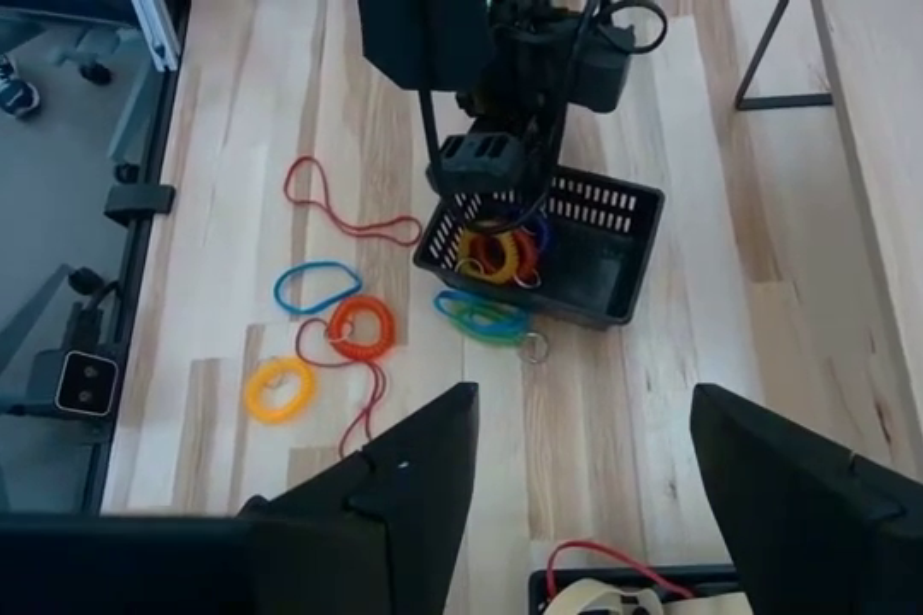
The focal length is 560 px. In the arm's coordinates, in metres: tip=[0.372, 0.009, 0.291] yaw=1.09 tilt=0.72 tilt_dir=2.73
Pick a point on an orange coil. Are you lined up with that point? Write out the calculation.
Orange coil: pixel (356, 304)
Where the gripper would land if lowered straight down: (576, 484)
Gap right in the image ≈ -0.172 m
Gap up in the image ≈ 0.137 m
Image right, in the arm's axes = (cos(yaw), sin(yaw)) = (cos(1.09), sin(1.09)) = (0.462, 0.887)
Image up, in the arm's axes = (-sin(yaw), cos(yaw)) = (-0.887, 0.462)
Move = gap right * image right + gap up * image up = -0.172 * (0.462, 0.887) + 0.137 * (-0.887, 0.462) = (-0.201, -0.089) m
Target = tip + move = (0.372, 0.009) + (-0.201, -0.089) = (0.171, -0.080) m
Length of the move = sqrt((-0.201)^2 + (-0.089)^2) = 0.220 m
Lined up (within 0.02 m)? 0.220 >= 0.02, so no
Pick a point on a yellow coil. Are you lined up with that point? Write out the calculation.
Yellow coil: pixel (501, 279)
Where the gripper would land if lowered straight down: (576, 484)
Gap right in the image ≈ -0.053 m
Gap up in the image ≈ 0.147 m
Image right, in the arm's axes = (cos(yaw), sin(yaw)) = (cos(1.09), sin(1.09)) = (0.462, 0.887)
Image up, in the arm's axes = (-sin(yaw), cos(yaw)) = (-0.887, 0.462)
Move = gap right * image right + gap up * image up = -0.053 * (0.462, 0.887) + 0.147 * (-0.887, 0.462) = (-0.155, 0.021) m
Target = tip + move = (0.372, 0.009) + (-0.155, 0.021) = (0.217, 0.030) m
Length of the move = sqrt((-0.155)^2 + 0.021^2) = 0.156 m
Lined up (within 0.02 m)? 0.156 >= 0.02, so no
